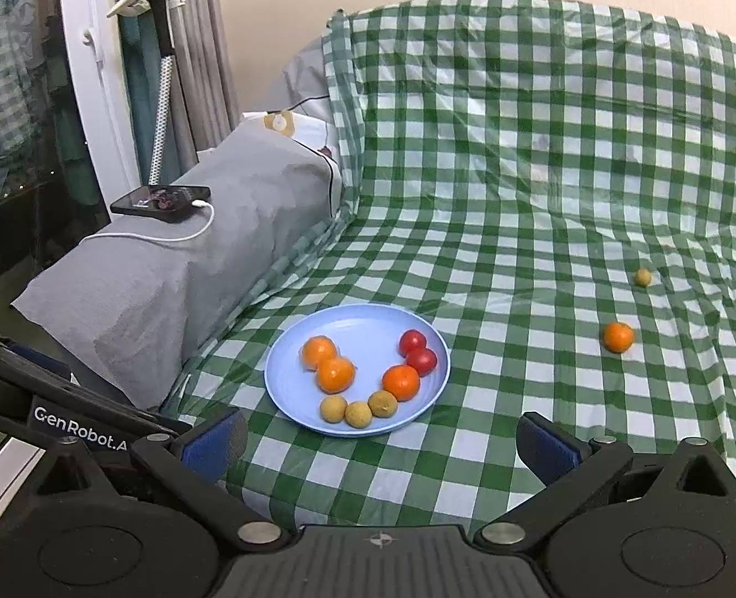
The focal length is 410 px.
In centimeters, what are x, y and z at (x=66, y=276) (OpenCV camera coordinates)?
(-33.7, -2.8, 37.3)

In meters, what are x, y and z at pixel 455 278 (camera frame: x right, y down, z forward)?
(0.125, -0.030, 0.587)

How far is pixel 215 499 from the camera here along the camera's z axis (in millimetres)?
64

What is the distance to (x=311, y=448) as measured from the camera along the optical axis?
374 mm

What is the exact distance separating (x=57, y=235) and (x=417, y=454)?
152.5cm

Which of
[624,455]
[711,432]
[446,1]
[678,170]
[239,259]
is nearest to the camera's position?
[624,455]

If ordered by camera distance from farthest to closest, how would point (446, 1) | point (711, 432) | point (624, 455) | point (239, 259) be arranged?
1. point (446, 1)
2. point (239, 259)
3. point (711, 432)
4. point (624, 455)

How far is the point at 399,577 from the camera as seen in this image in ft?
0.15

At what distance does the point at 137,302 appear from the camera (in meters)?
0.39

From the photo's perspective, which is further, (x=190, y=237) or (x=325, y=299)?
(x=325, y=299)

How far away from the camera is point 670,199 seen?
0.60 m

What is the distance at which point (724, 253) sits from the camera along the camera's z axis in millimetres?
539

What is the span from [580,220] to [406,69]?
42.5 centimetres

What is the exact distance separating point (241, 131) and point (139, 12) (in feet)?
1.64

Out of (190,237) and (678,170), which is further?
(678,170)

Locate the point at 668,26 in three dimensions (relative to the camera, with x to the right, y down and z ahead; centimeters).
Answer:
(53.8, -50.9, 47.9)

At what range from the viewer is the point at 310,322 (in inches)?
19.58

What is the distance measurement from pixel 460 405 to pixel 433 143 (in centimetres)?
52.0

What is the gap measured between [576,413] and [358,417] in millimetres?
219

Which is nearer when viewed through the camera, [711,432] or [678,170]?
[711,432]

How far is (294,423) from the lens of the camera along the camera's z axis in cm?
40.0

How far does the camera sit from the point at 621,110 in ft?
1.91

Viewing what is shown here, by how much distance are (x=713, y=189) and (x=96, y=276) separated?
3.164 feet
